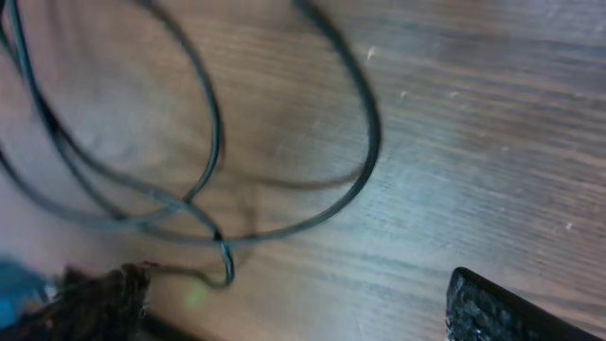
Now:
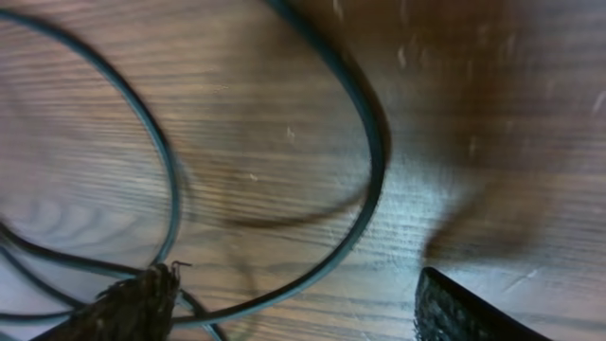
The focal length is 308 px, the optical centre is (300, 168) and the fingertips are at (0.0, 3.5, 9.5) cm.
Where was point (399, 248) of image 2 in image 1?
[371, 216]
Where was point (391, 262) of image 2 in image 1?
[363, 225]
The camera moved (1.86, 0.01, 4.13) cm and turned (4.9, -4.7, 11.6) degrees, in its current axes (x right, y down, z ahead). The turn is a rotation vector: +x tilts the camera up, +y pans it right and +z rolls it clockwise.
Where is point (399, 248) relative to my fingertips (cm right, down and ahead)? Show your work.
In image 1: (371, 216)
Lens distortion: small
Without the rotation = (371, 216) rotated by (-4.9, 4.7, -11.6) degrees = (411, 226)
Parallax in y = 226 - 248 = -22 px
Pixels from centre = 226 - 168 = 58 px
Depth = (focal length * move down - pixels from centre * move ahead) / parallax = (308 * 0.01 - 58 * 4.13) / (-22) = (3.08 - 239.54) / (-22) = -236.46 / (-22) = 10.7 cm
Right of the camera = (x - centre x) * depth / focal length = (399 - 300) * 10.7 / 308 = 3.4 cm
Down from the camera = (y - centre y) * depth / focal length = (248 - 168) * 10.7 / 308 = 2.8 cm
Offset = (right, down, depth) - fingertips = (3.4, 2.8, 10.7) - (0.0, 3.5, 9.5) = (3.4, -0.7, 1.2) cm
Would the fingertips close on that exact spot? no
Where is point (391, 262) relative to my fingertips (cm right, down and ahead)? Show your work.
In image 1: (363, 225)
Lens distortion: small
Without the rotation = (363, 225) rotated by (-4.9, 4.7, -11.6) degrees = (405, 237)
Parallax in y = 237 - 262 = -25 px
Pixels from centre = 237 - 168 = 69 px
Depth = (focal length * move down - pixels from centre * move ahead) / parallax = (308 * 0.01 - 69 * 4.13) / (-25) = (3.08 - 284.97) / (-25) = -281.89 / (-25) = 11.3 cm
Right of the camera = (x - centre x) * depth / focal length = (391 - 300) * 11.3 / 308 = 3.3 cm
Down from the camera = (y - centre y) * depth / focal length = (262 - 168) * 11.3 / 308 = 3.4 cm
Offset = (right, down, depth) - fingertips = (3.3, 3.4, 11.3) - (0.0, 3.5, 9.5) = (3.3, -0.1, 1.8) cm
Would the fingertips close on that exact spot? no
